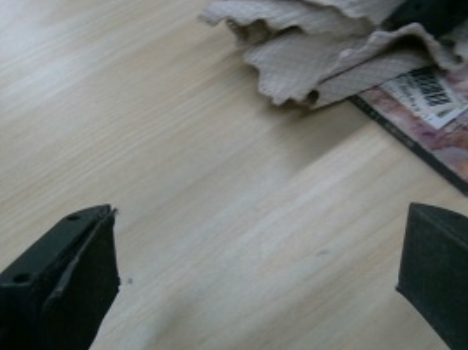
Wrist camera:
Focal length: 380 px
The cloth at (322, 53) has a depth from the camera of 15.3 cm.
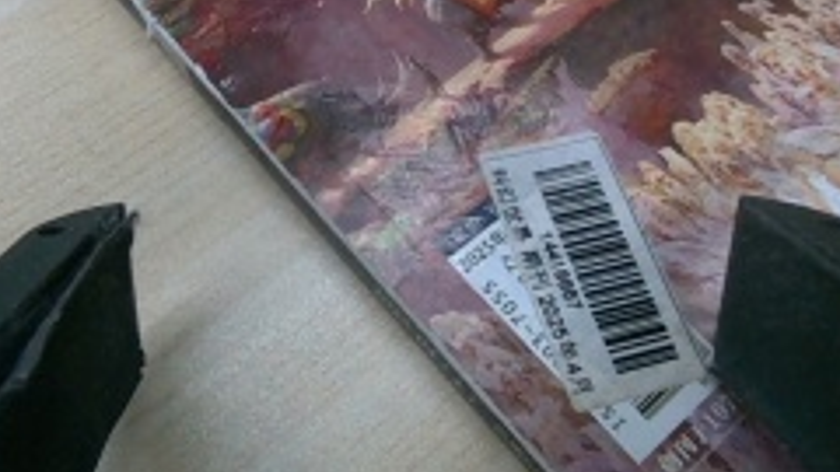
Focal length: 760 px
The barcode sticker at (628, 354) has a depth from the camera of 10.0 cm.
